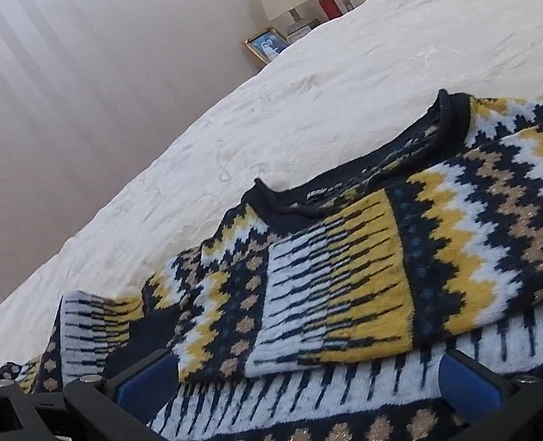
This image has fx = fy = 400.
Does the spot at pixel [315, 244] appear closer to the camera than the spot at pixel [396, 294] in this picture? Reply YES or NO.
NO

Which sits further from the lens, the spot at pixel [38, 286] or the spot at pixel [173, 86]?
spot at pixel [173, 86]

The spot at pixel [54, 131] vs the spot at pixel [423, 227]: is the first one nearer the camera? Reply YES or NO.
NO

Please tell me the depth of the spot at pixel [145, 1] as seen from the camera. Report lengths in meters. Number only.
1.228

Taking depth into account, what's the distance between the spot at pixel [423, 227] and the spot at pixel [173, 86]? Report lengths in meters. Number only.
1.289

